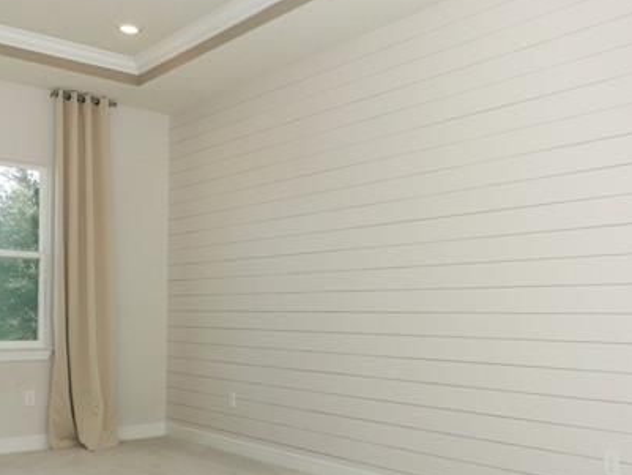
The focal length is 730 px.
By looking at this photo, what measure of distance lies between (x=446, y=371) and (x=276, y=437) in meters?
1.71

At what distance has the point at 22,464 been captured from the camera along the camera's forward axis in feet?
16.6

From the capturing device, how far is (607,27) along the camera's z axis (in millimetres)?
3307

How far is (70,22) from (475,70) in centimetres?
276

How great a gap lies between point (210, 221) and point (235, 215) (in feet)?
1.24

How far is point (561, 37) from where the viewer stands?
3.49 metres

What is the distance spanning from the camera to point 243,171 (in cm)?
572

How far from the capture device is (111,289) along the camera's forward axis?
6.01 meters

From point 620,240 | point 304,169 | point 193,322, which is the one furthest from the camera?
point 193,322

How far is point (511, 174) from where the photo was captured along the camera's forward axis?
3661 millimetres

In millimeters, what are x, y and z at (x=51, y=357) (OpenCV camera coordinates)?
(-2087, 968, 5811)

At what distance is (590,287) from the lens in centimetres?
325

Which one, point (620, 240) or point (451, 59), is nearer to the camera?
point (620, 240)

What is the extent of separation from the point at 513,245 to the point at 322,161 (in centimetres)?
170

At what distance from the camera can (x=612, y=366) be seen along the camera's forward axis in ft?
10.3

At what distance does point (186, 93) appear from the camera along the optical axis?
6.02m

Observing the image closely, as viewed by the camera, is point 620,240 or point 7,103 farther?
point 7,103

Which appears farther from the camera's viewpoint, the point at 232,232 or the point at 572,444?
the point at 232,232

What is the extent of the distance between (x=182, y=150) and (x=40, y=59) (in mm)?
1444

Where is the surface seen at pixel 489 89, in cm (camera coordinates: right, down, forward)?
(90, -75, 382)

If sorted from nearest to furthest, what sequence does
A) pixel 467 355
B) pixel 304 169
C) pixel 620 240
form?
pixel 620 240
pixel 467 355
pixel 304 169

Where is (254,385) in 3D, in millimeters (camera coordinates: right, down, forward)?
(-452, 1120, 5386)

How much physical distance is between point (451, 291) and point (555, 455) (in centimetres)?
104
